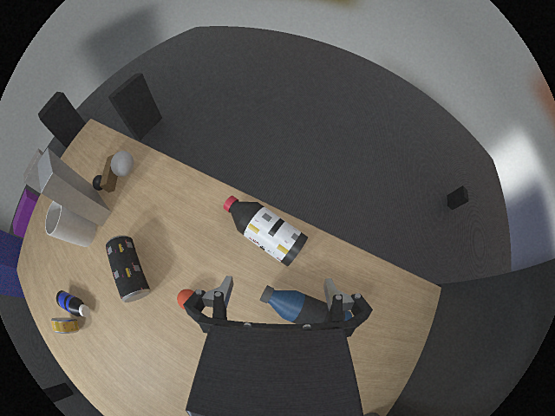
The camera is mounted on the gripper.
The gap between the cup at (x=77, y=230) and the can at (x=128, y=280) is 11.1 cm.
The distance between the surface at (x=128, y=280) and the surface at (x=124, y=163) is 27.4 cm.
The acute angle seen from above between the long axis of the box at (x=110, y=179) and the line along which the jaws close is 77 deg.
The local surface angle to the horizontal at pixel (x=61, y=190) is 90 deg.
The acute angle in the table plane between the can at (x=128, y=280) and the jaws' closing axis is 56 deg.
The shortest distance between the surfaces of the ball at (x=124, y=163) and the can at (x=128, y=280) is 16.7 cm.
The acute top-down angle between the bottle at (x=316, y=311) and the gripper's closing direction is 24 deg.
